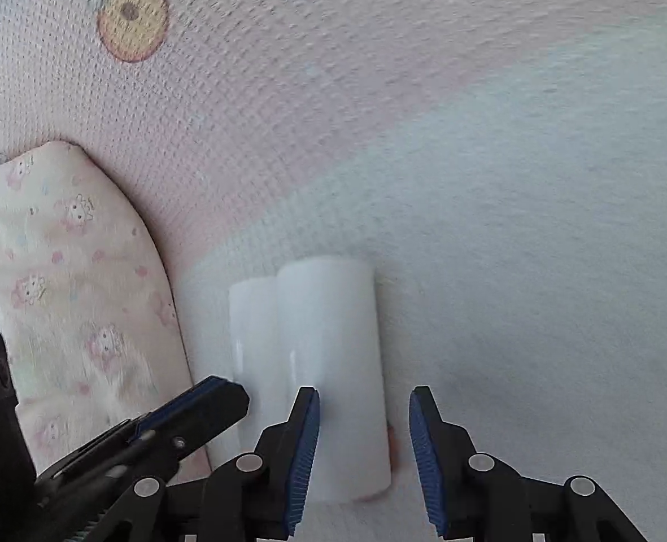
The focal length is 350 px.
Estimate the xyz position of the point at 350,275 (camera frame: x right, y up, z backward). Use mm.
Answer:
(7, -2, -147)

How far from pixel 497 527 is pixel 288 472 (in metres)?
0.05

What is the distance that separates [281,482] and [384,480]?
8.5cm

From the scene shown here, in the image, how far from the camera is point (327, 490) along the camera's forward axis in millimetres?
127

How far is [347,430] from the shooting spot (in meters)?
0.13

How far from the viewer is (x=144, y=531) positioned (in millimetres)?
46

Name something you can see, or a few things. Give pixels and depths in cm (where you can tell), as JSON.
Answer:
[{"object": "cartoon-print pillow", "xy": [59, 285], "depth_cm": 16.7}, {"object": "blanket", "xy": [528, 178]}]

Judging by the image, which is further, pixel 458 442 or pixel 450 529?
pixel 458 442

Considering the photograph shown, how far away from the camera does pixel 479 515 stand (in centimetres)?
5.4

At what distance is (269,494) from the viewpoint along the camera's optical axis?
0.208ft

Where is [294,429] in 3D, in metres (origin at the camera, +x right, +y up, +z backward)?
(-0.012, -0.044, -0.090)

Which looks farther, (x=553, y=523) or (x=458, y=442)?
(x=458, y=442)

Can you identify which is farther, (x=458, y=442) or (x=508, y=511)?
(x=458, y=442)

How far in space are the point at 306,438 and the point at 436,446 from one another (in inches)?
1.50

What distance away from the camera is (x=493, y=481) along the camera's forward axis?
5.9cm

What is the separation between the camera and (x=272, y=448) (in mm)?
82

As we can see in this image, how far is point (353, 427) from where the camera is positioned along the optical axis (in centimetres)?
13.2

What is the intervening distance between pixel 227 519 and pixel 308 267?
0.11 metres
